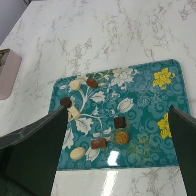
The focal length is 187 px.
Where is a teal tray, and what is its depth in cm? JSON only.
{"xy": [158, 109], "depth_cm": 45.2}
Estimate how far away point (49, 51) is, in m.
0.682
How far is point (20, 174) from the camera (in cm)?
7.9
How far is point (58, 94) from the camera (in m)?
0.565
